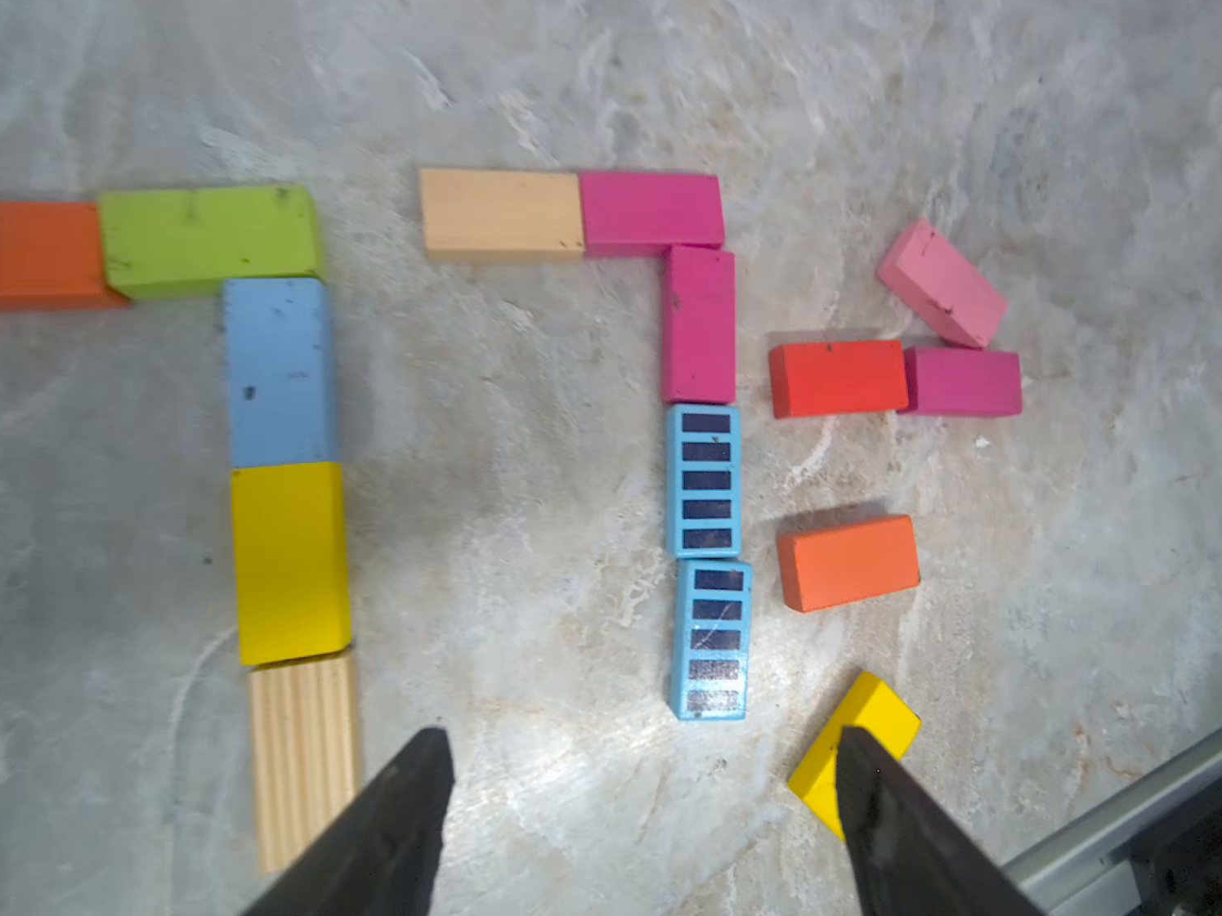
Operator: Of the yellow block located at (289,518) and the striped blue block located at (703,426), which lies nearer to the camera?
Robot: yellow block
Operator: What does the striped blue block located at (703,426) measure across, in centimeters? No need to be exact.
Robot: 3
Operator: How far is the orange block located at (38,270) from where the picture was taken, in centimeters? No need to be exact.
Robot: 17
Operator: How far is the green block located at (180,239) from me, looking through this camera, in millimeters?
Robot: 182
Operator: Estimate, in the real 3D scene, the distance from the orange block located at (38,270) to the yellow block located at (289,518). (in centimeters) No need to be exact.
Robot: 10
